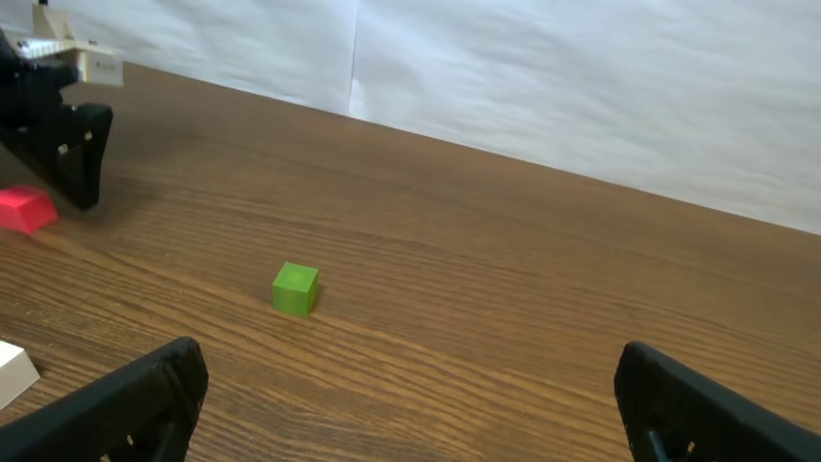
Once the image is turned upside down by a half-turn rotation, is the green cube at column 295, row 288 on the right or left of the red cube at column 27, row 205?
left
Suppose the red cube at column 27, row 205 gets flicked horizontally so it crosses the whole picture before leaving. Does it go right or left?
right
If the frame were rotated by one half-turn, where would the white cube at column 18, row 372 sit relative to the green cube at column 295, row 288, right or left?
right
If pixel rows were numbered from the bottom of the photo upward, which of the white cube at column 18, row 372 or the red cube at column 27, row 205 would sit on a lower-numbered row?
the white cube
